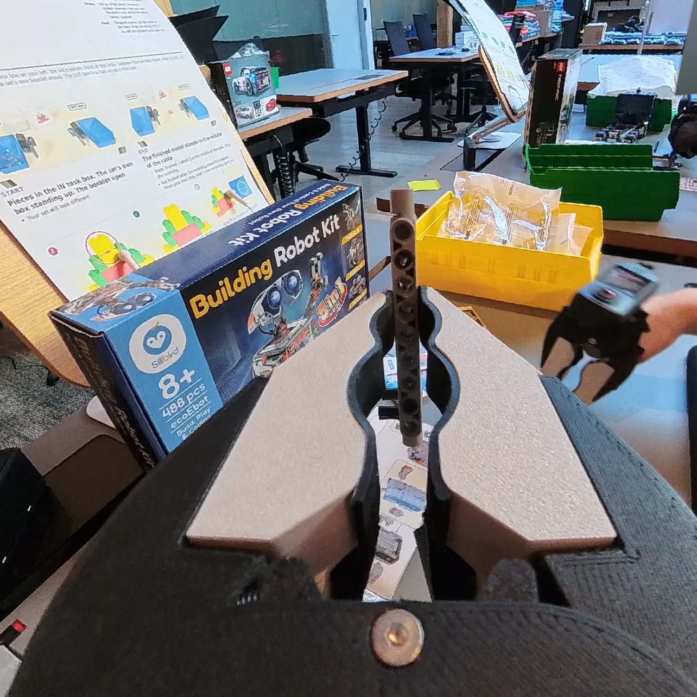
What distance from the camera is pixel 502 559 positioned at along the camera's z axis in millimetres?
64

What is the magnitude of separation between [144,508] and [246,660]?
3.3 cm

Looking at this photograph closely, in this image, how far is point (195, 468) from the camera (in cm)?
8.1

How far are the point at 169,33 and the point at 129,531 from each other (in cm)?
59.4

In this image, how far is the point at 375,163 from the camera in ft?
12.762

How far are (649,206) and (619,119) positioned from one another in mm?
743

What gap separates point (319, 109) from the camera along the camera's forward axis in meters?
2.500

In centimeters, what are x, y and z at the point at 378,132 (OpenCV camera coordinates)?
(39.1, -245.4, 483.3)

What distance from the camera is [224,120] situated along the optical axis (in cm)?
55.2

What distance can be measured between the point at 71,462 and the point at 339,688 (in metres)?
0.575

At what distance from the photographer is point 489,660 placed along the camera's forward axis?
4.8 centimetres

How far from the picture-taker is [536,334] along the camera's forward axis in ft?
1.974

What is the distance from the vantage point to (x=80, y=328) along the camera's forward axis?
12.61 inches

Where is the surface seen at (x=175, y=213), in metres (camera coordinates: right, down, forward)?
(-0.174, -0.145, 0.487)

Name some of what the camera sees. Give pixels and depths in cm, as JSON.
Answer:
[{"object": "slanted instruction board", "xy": [30, 65], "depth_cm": 39.6}, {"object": "blue robot kit box", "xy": [227, 319], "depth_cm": 39.5}]
